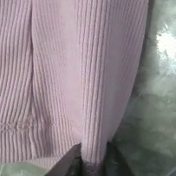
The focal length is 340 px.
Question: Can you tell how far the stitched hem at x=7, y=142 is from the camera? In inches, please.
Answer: 6.1 in

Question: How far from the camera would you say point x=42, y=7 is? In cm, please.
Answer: 13.9 cm

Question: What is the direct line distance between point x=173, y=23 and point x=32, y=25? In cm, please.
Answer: 5.8 cm

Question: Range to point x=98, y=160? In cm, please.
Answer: 13.4 cm

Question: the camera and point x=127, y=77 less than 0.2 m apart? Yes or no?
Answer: yes

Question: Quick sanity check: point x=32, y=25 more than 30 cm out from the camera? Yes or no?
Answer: no

